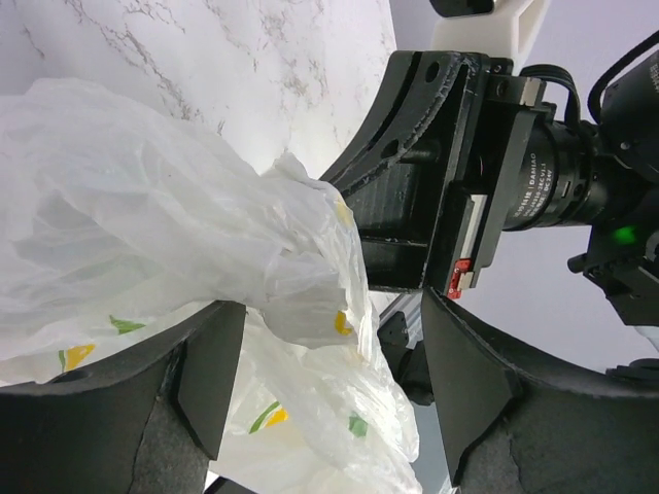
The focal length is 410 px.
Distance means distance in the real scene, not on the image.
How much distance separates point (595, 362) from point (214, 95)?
30.67 inches

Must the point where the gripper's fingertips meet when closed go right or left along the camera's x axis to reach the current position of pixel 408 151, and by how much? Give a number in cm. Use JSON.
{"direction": "right", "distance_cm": 3.1}

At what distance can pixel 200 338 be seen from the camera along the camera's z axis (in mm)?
101

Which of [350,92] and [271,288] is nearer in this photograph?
[271,288]

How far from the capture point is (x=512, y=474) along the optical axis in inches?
2.91

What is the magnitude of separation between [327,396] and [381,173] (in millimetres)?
96

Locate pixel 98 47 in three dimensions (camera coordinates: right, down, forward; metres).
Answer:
(-0.193, -0.163, 0.324)

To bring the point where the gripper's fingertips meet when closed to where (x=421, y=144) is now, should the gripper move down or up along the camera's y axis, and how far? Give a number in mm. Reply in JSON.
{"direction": "up", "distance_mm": 62}

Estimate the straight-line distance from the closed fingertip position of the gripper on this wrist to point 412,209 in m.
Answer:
0.06

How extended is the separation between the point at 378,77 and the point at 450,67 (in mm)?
517

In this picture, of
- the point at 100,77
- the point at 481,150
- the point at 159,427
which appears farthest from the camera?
the point at 100,77

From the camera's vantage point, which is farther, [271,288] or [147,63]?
[147,63]

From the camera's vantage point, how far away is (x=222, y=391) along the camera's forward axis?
0.12m

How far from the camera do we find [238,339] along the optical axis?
13.9cm

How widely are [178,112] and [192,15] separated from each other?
0.10 m

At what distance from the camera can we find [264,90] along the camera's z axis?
0.46 meters

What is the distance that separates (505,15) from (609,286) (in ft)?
0.51

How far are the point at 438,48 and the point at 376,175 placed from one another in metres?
0.08

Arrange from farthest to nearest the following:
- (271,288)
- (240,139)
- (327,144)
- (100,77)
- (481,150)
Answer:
(327,144)
(240,139)
(100,77)
(481,150)
(271,288)

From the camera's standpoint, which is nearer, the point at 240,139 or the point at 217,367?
the point at 217,367

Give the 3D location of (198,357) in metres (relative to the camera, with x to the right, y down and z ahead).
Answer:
(-0.034, 0.027, 0.099)

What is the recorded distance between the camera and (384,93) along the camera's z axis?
18.1cm

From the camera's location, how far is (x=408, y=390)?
1.847 ft

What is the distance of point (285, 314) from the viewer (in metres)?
0.15

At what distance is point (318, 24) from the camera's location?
514 millimetres

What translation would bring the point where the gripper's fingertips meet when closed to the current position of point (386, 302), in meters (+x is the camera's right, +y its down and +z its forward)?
(0.089, 0.073, 0.541)

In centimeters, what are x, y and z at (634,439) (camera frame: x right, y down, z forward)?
(3.6, 2.3, 4.8)
